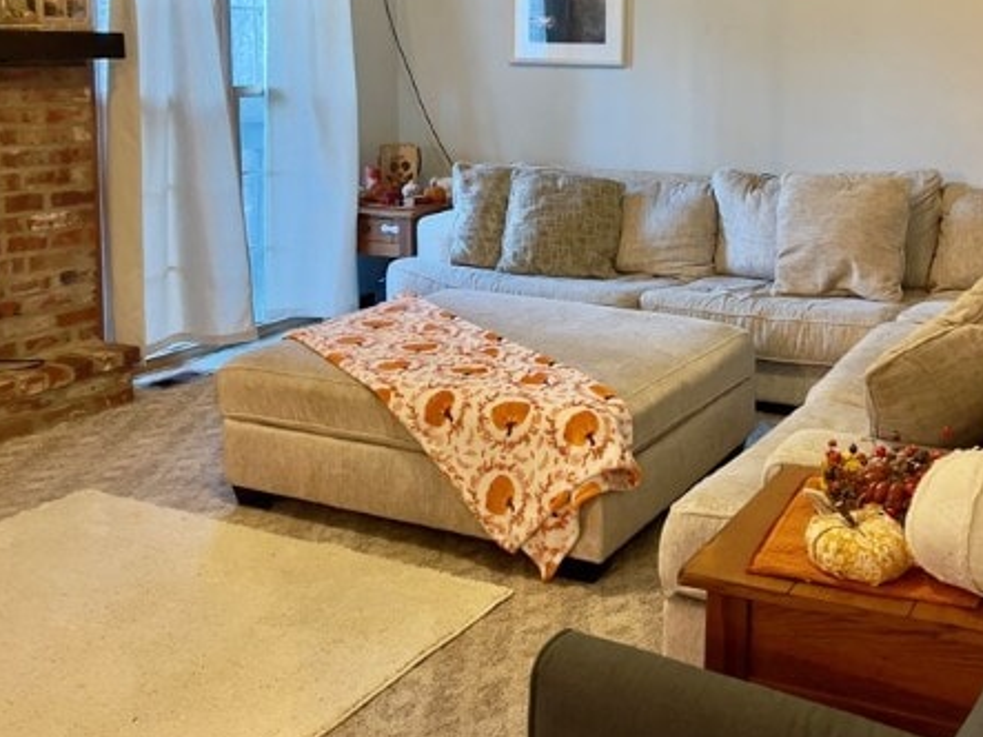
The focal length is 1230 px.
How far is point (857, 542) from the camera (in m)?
1.778
